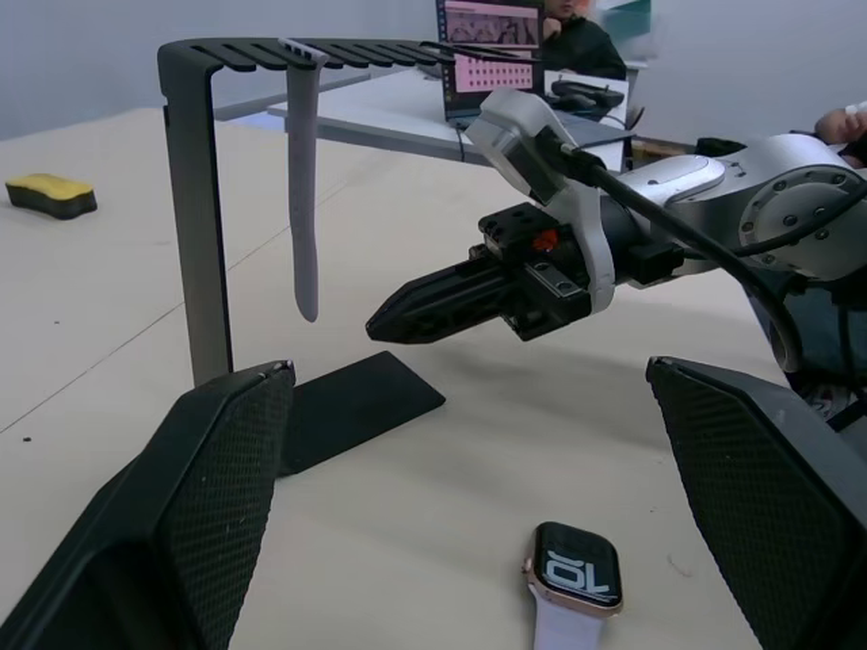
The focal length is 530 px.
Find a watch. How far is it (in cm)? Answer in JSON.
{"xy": [571, 568], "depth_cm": 19.8}
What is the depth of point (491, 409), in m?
0.30
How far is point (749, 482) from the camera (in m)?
0.07
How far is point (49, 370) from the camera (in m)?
0.30
